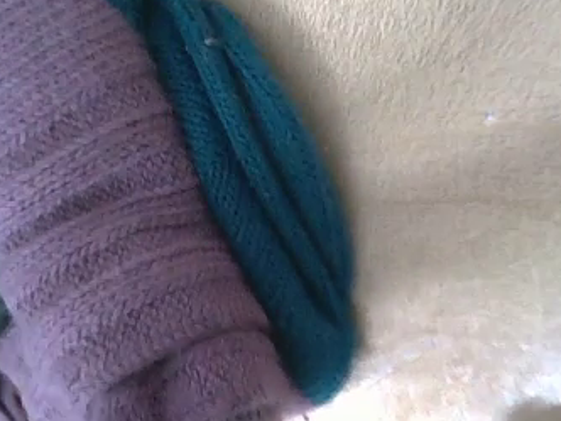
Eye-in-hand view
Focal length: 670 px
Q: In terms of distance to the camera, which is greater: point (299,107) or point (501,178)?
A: Point (299,107)
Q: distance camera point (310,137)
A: 10.1cm
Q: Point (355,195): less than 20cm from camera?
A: Yes
